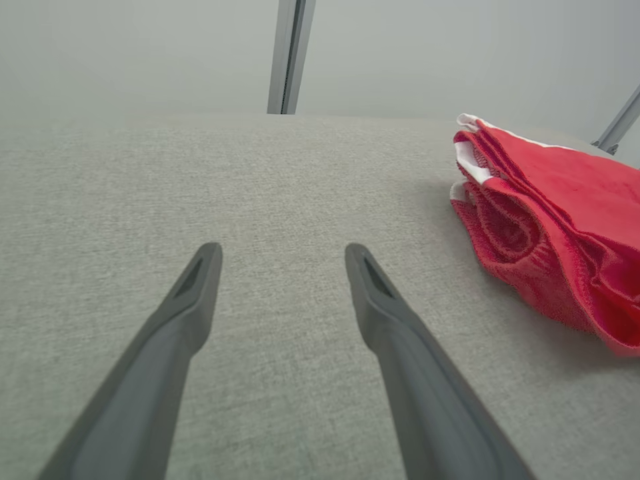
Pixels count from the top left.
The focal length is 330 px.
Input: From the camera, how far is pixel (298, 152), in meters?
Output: 0.271 m
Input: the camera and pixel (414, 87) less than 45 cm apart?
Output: no
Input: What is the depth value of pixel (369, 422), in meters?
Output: 0.129 m
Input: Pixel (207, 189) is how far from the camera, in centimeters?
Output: 20.9 cm
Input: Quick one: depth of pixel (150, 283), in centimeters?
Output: 14.9 cm
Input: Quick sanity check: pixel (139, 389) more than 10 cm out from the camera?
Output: no
